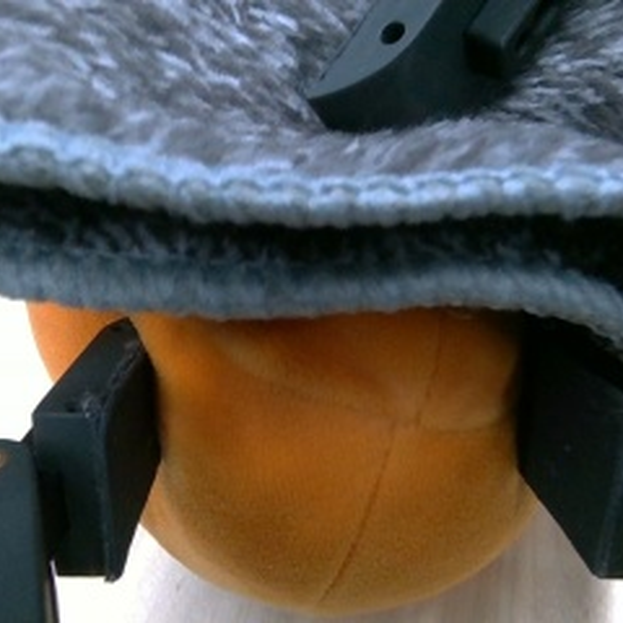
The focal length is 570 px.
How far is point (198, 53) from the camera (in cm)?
8.6
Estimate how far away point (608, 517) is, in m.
0.070
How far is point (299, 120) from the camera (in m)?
0.082
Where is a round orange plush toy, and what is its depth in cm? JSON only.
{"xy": [336, 455], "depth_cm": 8.0}
